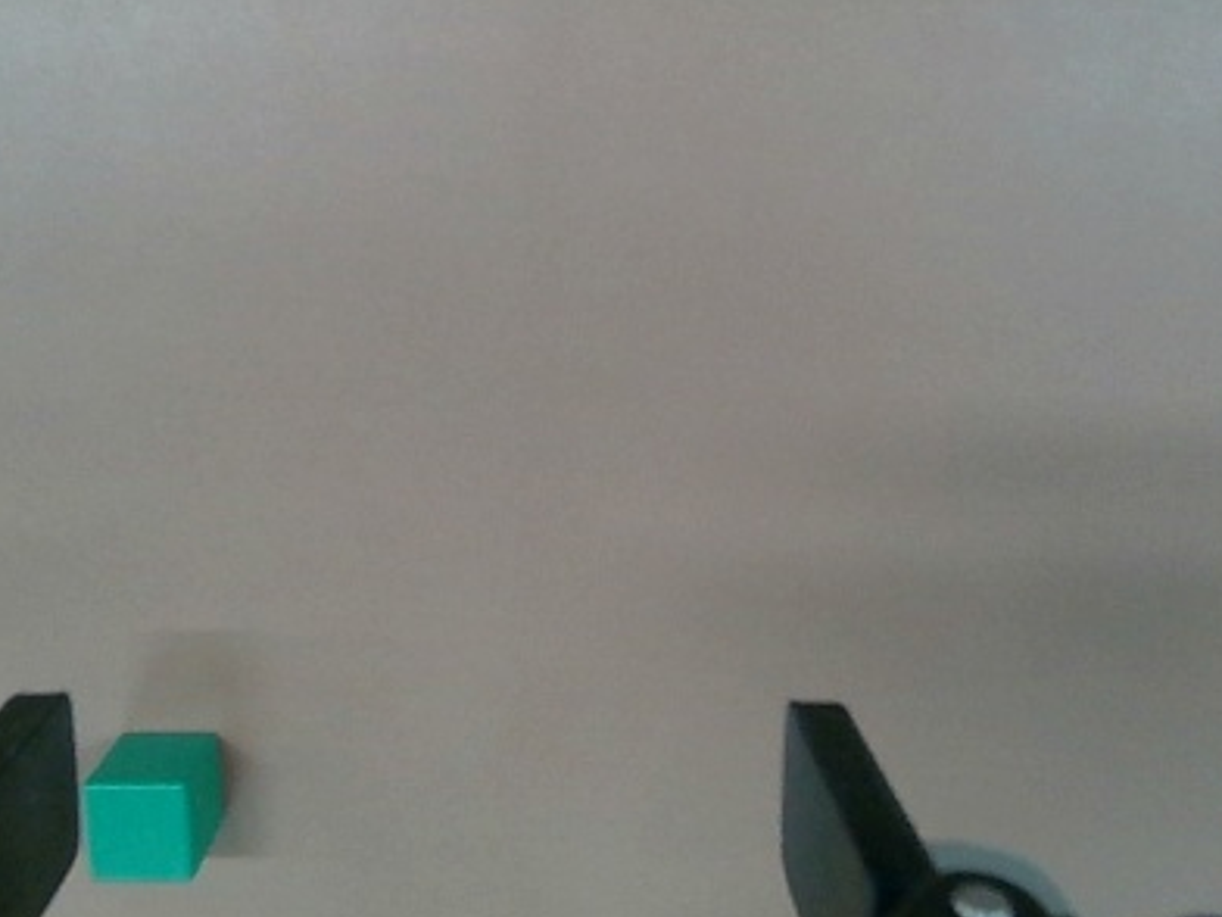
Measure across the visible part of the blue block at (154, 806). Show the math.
True size ≈ 6.5 cm
Edges: (154, 734), (154, 881)
Apparent size = 881 - 734 = 147 px
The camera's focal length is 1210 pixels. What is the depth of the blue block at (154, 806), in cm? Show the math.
Depth = focal length × true size / apparent size = 1210 × 6.5 / 147 = 53.5 cm
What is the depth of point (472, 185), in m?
0.555
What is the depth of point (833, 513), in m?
0.567
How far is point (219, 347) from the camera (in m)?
0.570
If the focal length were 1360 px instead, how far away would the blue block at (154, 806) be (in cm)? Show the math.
Depth = focal length × true size / apparent size = 1360 × 6.5 / 147 = 60.1 cm
